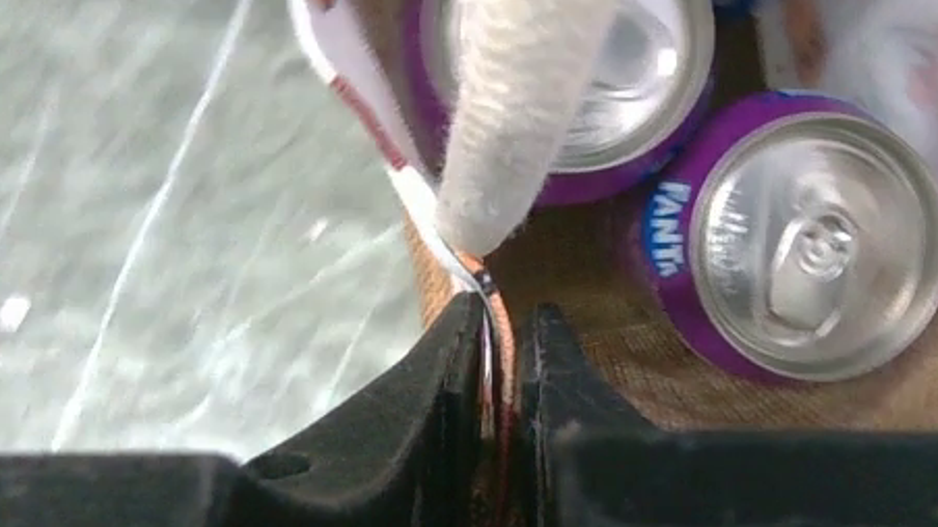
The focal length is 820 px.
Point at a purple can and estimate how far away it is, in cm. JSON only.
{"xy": [789, 245], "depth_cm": 16.6}
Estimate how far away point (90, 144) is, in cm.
25.5
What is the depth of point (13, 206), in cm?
25.3
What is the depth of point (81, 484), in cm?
3.3
